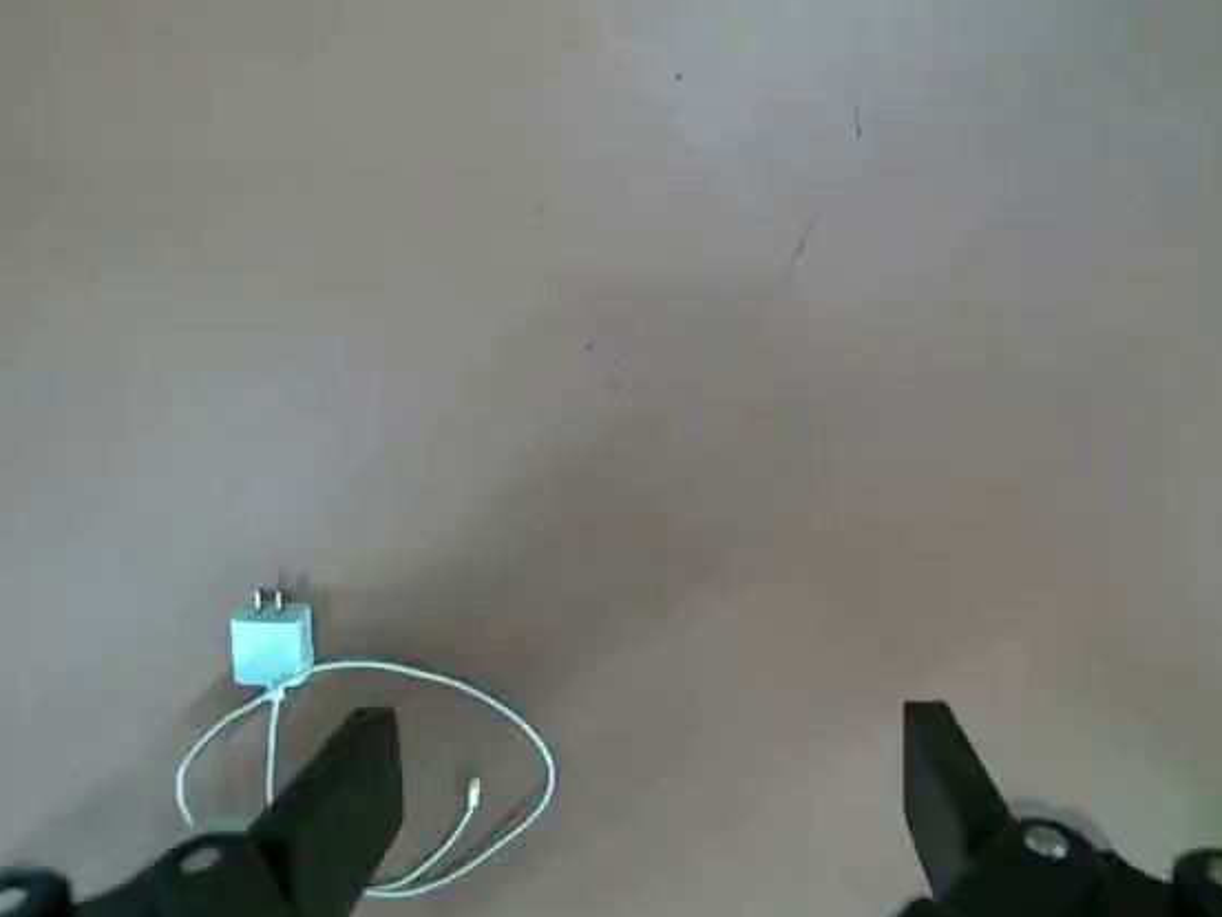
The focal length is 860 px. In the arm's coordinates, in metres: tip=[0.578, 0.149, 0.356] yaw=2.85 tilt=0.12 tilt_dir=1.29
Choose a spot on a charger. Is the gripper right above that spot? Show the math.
Charger: at (272, 641)
Spot straight below the gripper: (691, 362)
Gap right in the image ≈ -0.251 m
Gap up in the image ≈ -0.163 m
Image right, in the arm's axes = (cos(yaw), sin(yaw)) = (cos(2.85), sin(2.85)) = (-0.958, 0.287)
Image up, in the arm's axes = (-sin(yaw), cos(yaw)) = (-0.287, -0.958)
Move = gap right · image right + gap up · image up = -0.251 · (-0.958, 0.287) + (-0.163) · (-0.287, -0.958) = (0.287, 0.084) m
New position = tip + move = (0.578, 0.149) + (0.287, 0.084) = (0.865, 0.233) m
Length of the move = √(0.287² + 0.084²) = 0.299 m
Lined up (within 0.02 m)? 0.299 ≥ 0.02, so no
